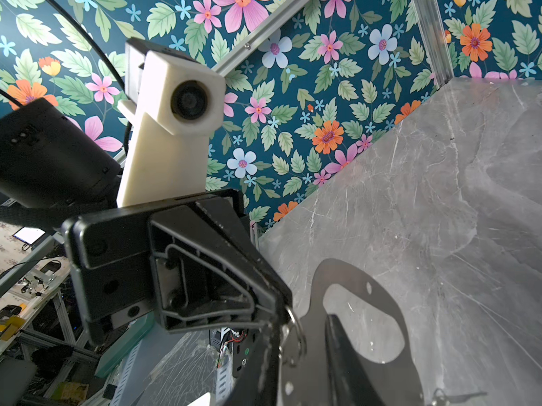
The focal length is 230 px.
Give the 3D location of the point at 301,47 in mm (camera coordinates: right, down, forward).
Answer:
(84, -381, 578)

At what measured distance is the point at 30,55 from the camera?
0.551m

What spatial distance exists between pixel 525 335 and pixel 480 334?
4.0 cm

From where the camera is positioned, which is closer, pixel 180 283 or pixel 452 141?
pixel 180 283

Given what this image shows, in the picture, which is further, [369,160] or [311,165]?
[311,165]

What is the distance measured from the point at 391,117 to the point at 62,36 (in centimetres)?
83.8

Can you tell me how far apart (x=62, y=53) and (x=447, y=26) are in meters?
0.913

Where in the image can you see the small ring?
(298,331)

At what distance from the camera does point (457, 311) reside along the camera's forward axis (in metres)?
0.268

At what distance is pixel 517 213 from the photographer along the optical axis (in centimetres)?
28.1

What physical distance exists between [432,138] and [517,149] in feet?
0.542

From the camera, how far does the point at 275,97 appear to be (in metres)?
0.629

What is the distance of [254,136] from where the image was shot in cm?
67.2

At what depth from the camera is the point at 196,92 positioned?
12.1 centimetres

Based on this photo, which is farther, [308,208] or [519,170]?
[308,208]

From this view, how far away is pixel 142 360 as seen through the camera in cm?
69.9

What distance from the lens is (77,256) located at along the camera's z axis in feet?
0.400

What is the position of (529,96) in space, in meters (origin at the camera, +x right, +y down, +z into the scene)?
(0.506, -0.197, 0.375)
